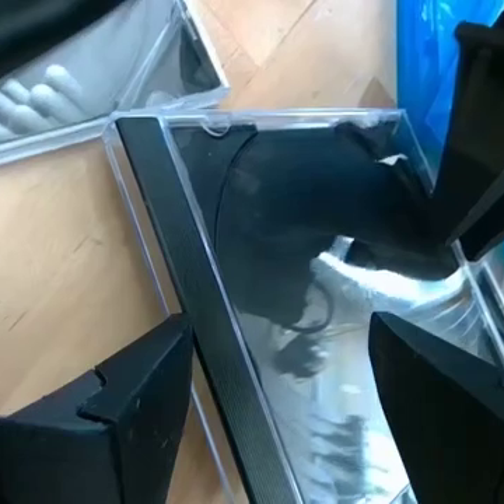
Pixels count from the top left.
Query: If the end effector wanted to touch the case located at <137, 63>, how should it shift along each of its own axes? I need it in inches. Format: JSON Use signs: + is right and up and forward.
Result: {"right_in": -1.8, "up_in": 2.5, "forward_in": 2.6}
